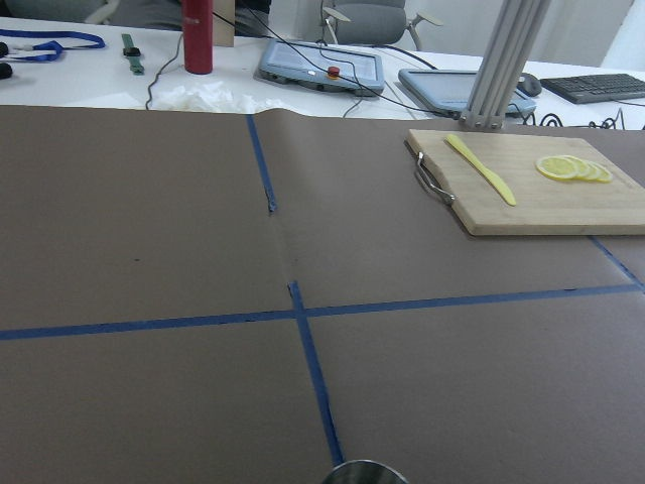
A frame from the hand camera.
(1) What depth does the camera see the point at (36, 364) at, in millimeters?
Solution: About 350 millimeters.
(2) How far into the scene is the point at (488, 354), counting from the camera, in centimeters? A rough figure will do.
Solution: About 42 centimeters.
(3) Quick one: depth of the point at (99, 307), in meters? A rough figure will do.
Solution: About 0.40 meters.
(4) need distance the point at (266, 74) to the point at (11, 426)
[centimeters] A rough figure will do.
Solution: About 91 centimeters.
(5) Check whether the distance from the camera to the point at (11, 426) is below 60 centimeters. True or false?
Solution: True.
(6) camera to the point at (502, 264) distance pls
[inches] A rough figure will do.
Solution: About 21 inches.
